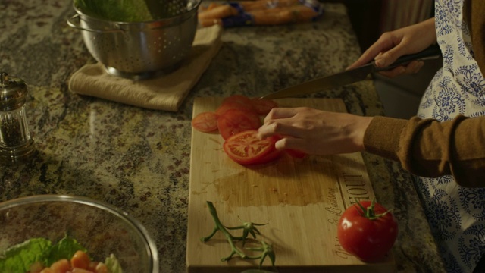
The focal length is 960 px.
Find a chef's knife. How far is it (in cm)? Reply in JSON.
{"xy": [351, 75], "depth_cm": 155.5}
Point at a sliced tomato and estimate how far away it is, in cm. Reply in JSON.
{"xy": [248, 147], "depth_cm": 144.8}
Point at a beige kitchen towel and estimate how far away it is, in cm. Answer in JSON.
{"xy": [154, 86], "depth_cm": 163.7}
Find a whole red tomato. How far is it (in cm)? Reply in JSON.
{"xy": [367, 230], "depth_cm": 125.4}
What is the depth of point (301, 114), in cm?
141.0
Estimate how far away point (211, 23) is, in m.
1.885
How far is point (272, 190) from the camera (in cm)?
139.5
